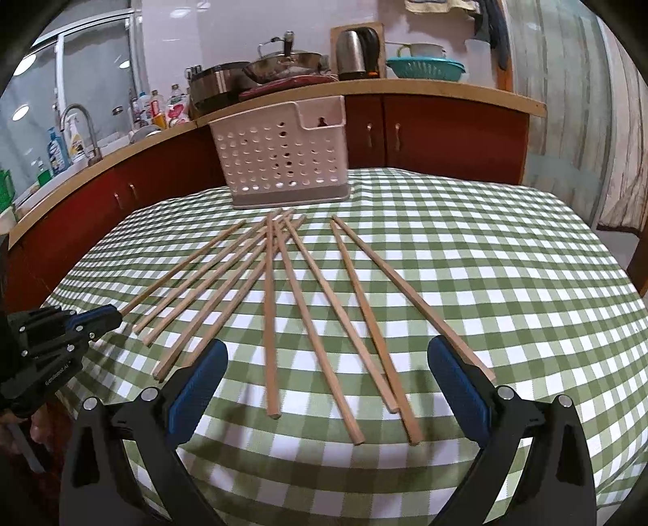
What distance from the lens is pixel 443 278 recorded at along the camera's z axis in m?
0.193

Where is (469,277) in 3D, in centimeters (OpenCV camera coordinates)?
(12.4, 0.4, 18.9)

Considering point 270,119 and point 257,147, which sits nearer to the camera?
point 270,119

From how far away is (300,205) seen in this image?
33.6 cm

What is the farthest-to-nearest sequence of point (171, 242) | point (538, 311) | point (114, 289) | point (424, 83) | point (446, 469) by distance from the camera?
point (424, 83) → point (171, 242) → point (114, 289) → point (538, 311) → point (446, 469)

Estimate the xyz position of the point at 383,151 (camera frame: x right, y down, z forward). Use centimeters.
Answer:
(14.8, -31.6, 57.8)

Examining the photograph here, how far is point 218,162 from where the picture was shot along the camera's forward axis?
0.845 metres

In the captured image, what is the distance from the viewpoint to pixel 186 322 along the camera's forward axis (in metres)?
0.187

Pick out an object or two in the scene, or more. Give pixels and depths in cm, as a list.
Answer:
- counter (445, 90): 39.1 cm
- chopstick fan (303, 310): 18.0 cm

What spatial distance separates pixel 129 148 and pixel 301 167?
0.704 meters

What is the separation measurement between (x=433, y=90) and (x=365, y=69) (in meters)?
0.322

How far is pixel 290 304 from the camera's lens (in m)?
0.193

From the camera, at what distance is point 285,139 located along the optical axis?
27.8cm

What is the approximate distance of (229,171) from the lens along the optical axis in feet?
1.059

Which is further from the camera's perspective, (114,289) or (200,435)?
(114,289)

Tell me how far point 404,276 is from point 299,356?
109mm

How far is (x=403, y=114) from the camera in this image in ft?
1.602

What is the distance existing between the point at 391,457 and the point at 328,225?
0.786 ft
